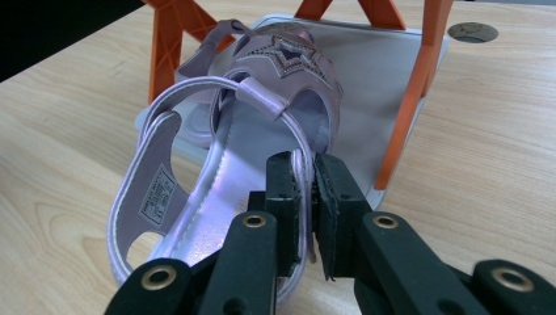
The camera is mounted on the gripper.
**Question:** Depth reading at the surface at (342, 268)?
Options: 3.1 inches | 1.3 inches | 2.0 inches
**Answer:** 3.1 inches

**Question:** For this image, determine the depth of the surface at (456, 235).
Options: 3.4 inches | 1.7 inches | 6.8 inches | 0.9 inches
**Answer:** 6.8 inches

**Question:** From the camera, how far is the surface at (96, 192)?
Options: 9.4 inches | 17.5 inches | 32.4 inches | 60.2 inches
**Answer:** 9.4 inches

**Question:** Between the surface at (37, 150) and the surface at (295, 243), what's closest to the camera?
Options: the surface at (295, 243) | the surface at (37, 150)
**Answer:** the surface at (295, 243)

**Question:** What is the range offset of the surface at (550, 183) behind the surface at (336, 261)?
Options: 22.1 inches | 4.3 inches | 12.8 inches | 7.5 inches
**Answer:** 4.3 inches

